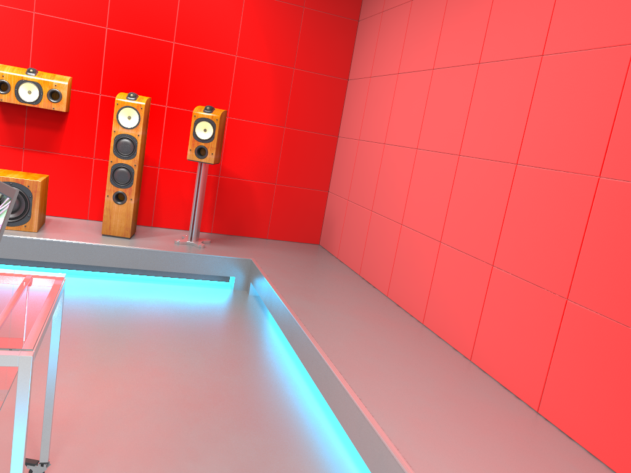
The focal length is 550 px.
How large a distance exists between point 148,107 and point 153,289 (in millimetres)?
1337

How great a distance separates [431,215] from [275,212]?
1937 mm

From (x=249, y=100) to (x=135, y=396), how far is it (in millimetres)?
2906

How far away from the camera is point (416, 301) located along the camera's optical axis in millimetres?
3316

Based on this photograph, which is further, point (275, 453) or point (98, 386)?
point (98, 386)

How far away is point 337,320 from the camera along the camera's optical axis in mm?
3023

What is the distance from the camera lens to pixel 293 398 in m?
2.57

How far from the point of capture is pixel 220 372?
271cm

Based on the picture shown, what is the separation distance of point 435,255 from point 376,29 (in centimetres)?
212

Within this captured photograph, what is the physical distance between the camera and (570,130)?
228 cm

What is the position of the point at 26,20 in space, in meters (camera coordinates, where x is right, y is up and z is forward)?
(-2.11, 1.58, 3.99)

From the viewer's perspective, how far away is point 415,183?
3.48 meters

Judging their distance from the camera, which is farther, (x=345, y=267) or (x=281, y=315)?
(x=345, y=267)

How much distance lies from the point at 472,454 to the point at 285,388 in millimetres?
1045

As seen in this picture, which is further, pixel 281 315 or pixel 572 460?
pixel 281 315

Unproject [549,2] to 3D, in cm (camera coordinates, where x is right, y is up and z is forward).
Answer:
(106, 106, 248)

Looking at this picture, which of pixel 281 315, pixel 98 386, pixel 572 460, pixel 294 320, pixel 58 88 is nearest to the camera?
pixel 572 460

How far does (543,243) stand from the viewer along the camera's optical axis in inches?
92.9

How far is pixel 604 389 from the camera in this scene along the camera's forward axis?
1.99m

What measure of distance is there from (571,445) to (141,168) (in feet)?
10.8

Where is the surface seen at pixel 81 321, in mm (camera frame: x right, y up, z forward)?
(-1300, -473, 3029)

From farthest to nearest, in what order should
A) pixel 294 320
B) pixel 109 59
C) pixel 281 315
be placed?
pixel 109 59 > pixel 281 315 > pixel 294 320

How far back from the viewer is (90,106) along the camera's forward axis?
13.9 feet
